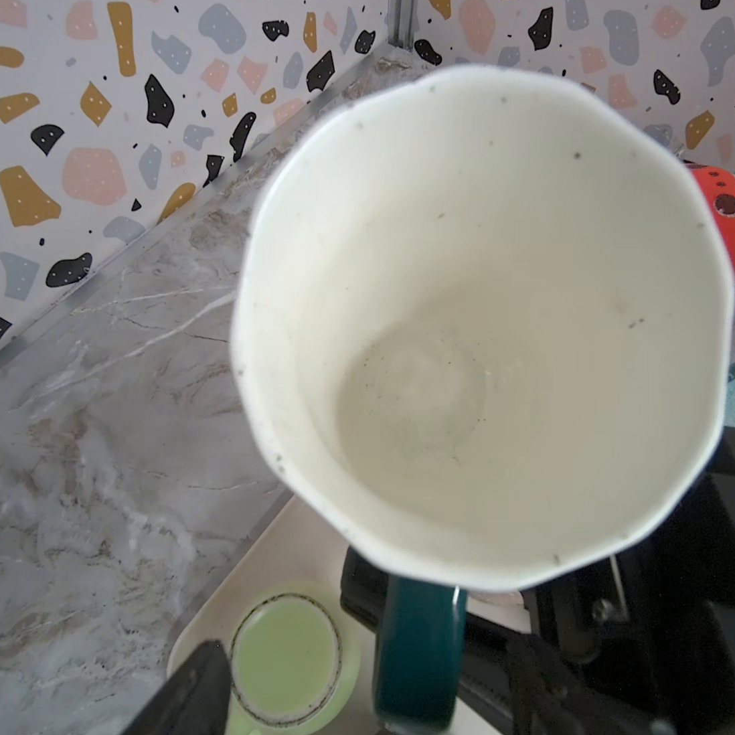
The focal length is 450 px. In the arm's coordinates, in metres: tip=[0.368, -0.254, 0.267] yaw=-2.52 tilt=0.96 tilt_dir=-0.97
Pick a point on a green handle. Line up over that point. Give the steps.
Green handle: pixel (413, 710)
Where the gripper would land: (368, 670)
Error right in the picture ~ 0.009 m
Error up in the picture ~ -0.006 m
Picture right, in the arm's axes = (cos(yaw), sin(yaw)) = (cos(-2.52), sin(-2.52)) = (-0.813, -0.582)
Picture up, in the arm's axes = (-sin(yaw), cos(yaw)) = (0.582, -0.813)
Move = error right * picture right + error up * picture up = 0.009 * (-0.813, -0.582) + (-0.006) * (0.582, -0.813) = (-0.011, 0.000) m
New position = tip + move = (0.368, -0.254) + (-0.011, 0.000) = (0.357, -0.254) m
Distance to move = sqrt((-0.011)**2 + 0.000**2) = 0.011 m
Already lined up (within 0.02 m)? 0.011 < 0.02, so yes
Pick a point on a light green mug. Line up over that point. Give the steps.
Light green mug: pixel (293, 651)
Where the gripper would land: (368, 670)
Error right in the picture ~ -0.033 m
Error up in the picture ~ 0.007 m
Picture right, in the arm's axes = (cos(yaw), sin(yaw)) = (cos(-2.52), sin(-2.52)) = (-0.813, -0.582)
Picture up, in the arm's axes = (-sin(yaw), cos(yaw)) = (0.582, -0.813)
Move = error right * picture right + error up * picture up = -0.033 * (-0.813, -0.582) + 0.007 * (0.582, -0.813) = (0.031, 0.014) m
New position = tip + move = (0.368, -0.254) + (0.031, 0.014) = (0.399, -0.240) m
Distance to move = sqrt(0.031**2 + 0.014**2) = 0.034 m
Already lined up (within 0.02 m)? 0.034 >= 0.02, so no
